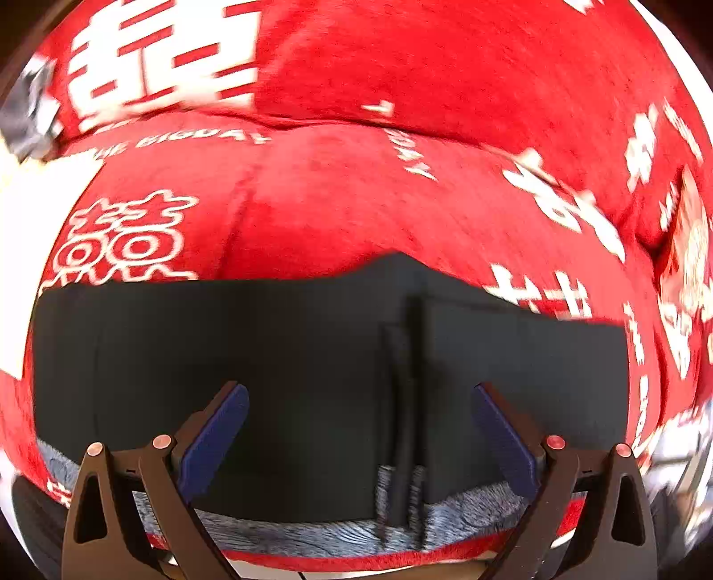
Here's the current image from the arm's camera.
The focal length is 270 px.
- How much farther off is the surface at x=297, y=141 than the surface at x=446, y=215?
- 4.9 centimeters
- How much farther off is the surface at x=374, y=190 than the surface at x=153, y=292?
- 11.7 centimeters
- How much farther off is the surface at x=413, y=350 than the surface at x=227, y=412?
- 7.5 centimeters
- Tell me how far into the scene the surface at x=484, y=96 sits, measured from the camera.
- 26.3 centimeters
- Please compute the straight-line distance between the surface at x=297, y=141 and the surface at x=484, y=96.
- 26.3 centimeters
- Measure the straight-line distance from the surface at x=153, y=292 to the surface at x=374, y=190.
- 22.2 centimeters
